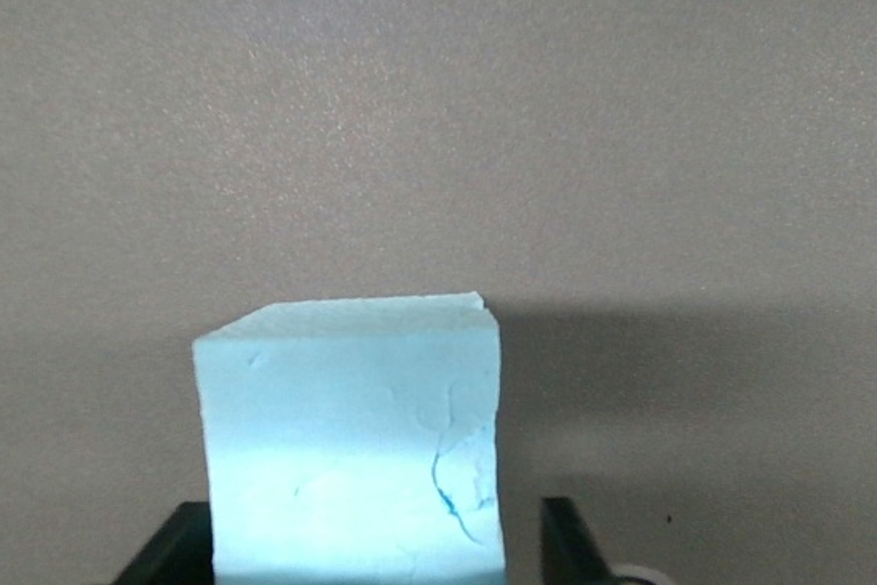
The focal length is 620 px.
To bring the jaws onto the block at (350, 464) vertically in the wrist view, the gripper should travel 0.04 m up.
